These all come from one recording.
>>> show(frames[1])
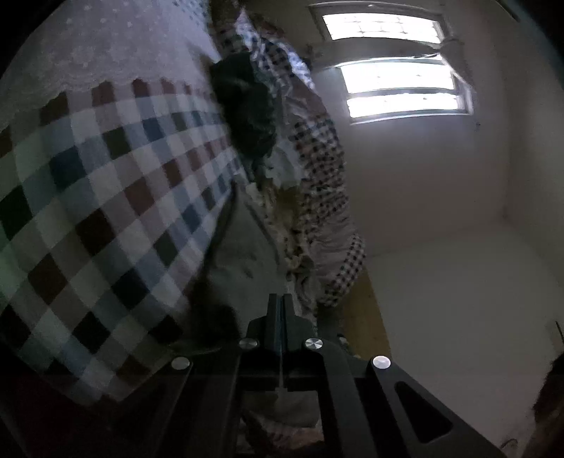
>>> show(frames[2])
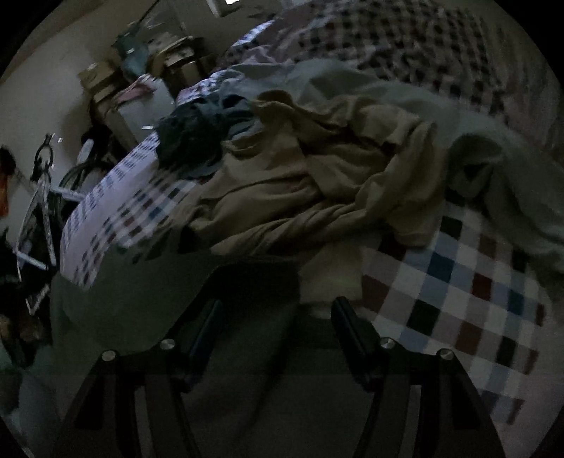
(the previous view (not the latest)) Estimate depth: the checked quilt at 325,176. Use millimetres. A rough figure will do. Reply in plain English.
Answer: The checked quilt at 325,176 is at a depth of 1035 mm.
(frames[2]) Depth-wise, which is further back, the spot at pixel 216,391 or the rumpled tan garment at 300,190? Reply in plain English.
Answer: Out of the spot at pixel 216,391 and the rumpled tan garment at 300,190, the one further from the camera is the rumpled tan garment at 300,190.
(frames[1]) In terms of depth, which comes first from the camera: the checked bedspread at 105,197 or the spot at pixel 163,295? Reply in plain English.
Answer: For the checked bedspread at 105,197 versus the spot at pixel 163,295, closer to the camera is the checked bedspread at 105,197.
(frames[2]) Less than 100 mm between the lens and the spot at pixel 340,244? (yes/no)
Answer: No.
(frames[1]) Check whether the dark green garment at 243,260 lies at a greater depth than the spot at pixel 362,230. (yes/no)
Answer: No.
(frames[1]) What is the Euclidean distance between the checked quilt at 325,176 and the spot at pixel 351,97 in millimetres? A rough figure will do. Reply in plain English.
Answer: The checked quilt at 325,176 and the spot at pixel 351,97 are 770 mm apart.
